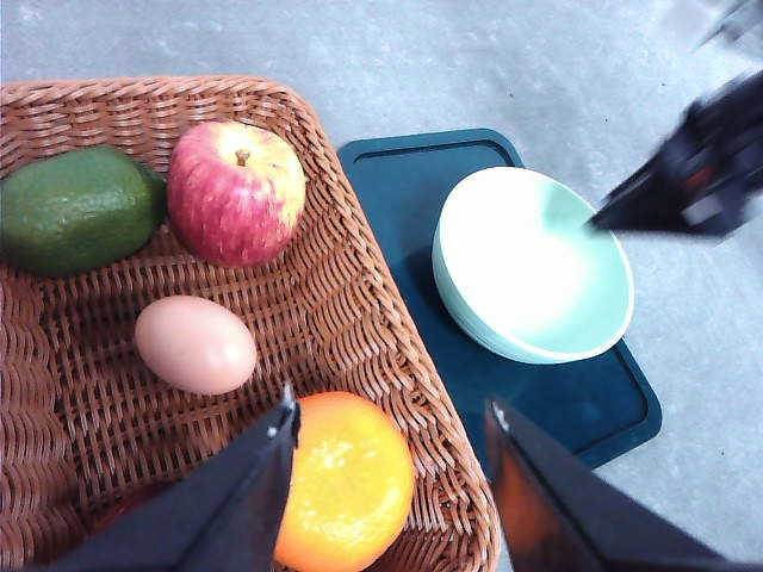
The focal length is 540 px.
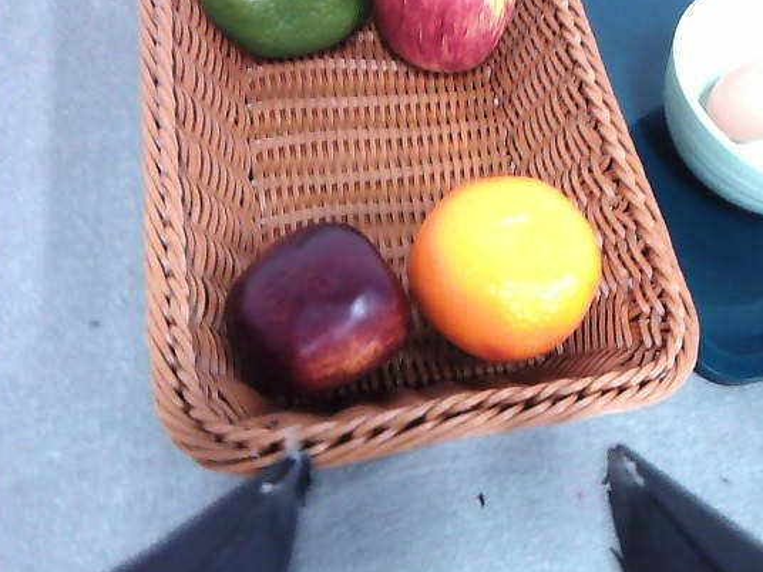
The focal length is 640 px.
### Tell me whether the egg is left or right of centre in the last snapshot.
right

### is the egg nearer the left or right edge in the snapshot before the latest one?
left

